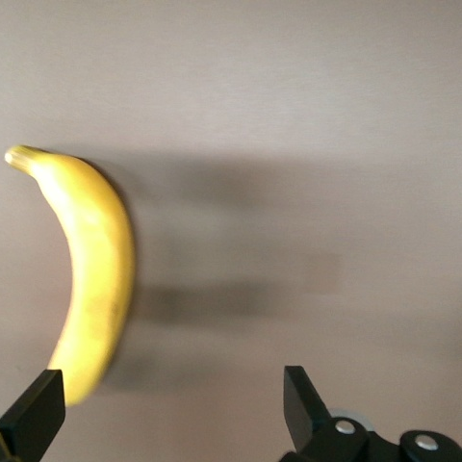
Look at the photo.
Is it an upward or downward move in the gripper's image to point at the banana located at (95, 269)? Up.
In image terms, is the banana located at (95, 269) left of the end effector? Yes.
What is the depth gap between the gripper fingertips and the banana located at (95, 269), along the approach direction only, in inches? 2.9 inches.
